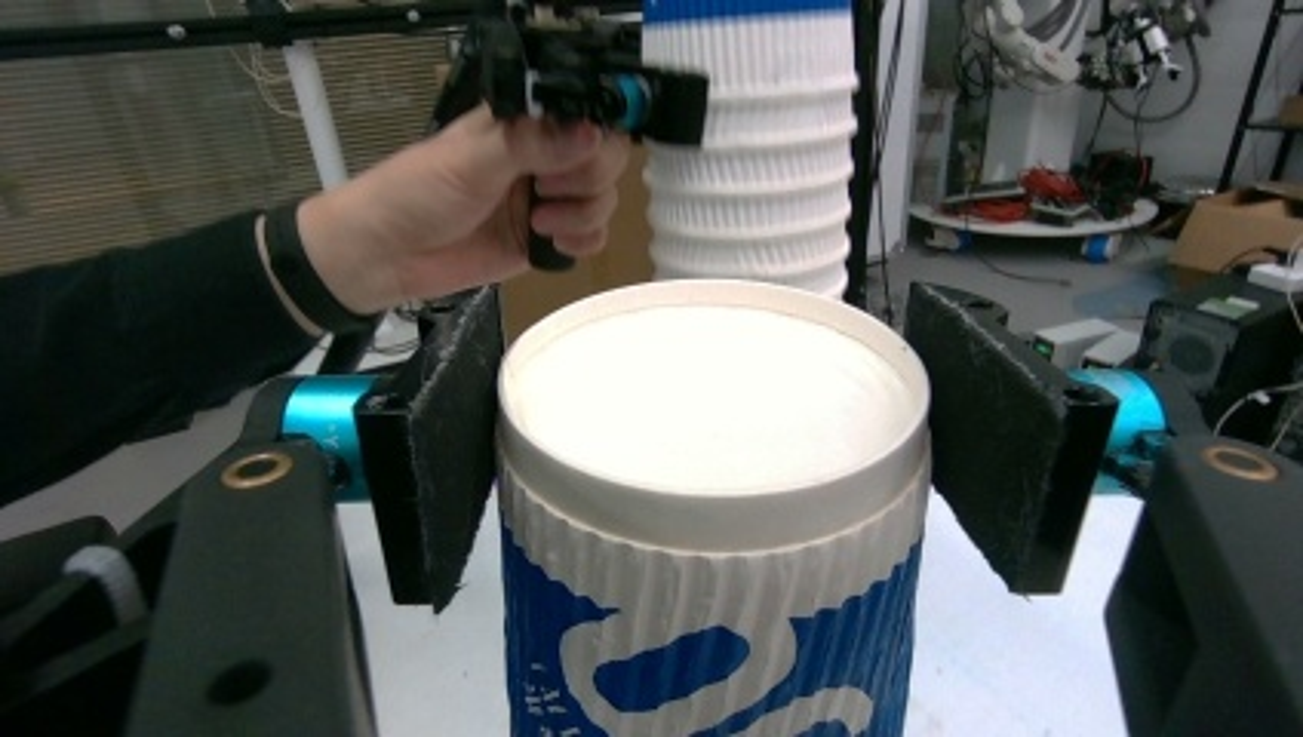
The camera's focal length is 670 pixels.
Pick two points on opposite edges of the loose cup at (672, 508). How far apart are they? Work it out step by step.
Real size ≈ 5.5 cm
Edge pixels: (502, 508), (926, 508)
Size in pixels = 926 − 502 = 424 px
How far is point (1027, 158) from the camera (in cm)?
280.7
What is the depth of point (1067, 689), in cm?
31.9
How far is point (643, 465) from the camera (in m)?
0.08
